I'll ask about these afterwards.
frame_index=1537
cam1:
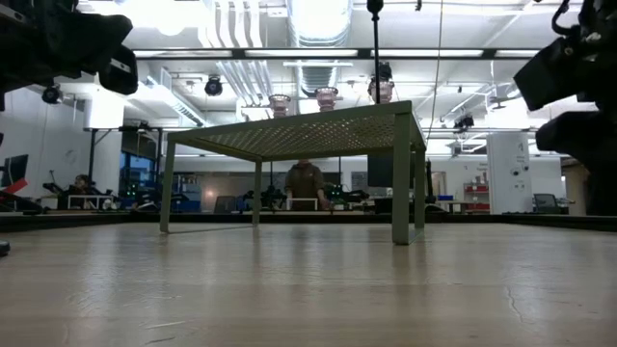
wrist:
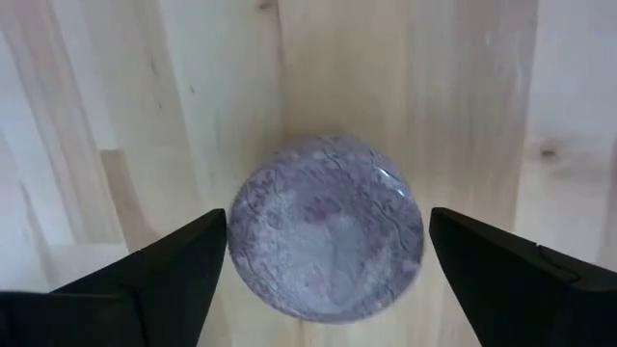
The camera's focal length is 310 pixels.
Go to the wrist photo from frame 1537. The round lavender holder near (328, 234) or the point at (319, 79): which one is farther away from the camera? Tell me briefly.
It's the point at (319, 79).
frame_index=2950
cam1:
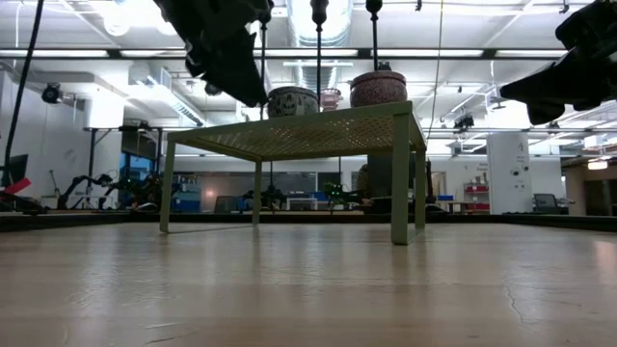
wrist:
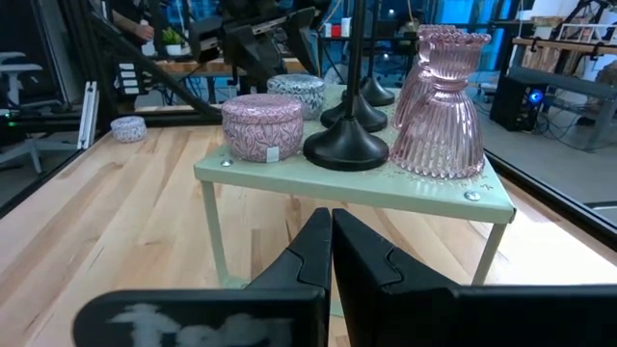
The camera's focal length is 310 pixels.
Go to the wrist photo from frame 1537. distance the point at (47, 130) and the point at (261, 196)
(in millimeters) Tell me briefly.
Around 119 mm.
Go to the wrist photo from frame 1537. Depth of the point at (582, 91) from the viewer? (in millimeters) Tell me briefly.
It's 113 mm away.
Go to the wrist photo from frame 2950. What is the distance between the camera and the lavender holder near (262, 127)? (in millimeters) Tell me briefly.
About 221 mm.
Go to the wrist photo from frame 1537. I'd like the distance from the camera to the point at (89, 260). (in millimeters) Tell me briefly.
I'd say 165 mm.
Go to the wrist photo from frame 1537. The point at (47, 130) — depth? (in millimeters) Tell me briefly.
Looks like 144 mm.
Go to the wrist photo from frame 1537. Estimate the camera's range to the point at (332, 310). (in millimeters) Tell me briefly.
About 103 mm from the camera.
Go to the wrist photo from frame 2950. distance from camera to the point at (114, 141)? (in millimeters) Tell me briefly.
I'd say 644 mm.
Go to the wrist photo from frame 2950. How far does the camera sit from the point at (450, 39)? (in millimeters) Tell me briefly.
I'd say 198 mm.
